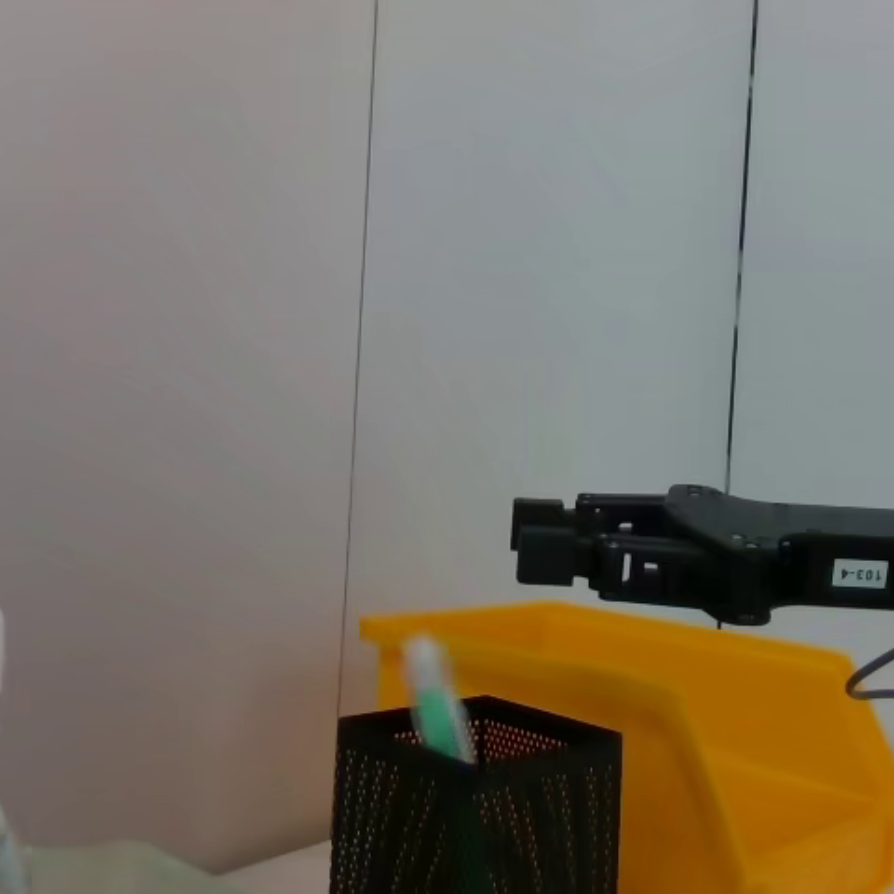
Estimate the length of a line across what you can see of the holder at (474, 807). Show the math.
Physical size ≈ 9.5 cm
Opposite edges: (334, 796), (619, 796)
Size in pixels = 619 - 334 = 285 px
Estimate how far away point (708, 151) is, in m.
0.86
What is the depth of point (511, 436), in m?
0.70
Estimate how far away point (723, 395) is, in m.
0.90
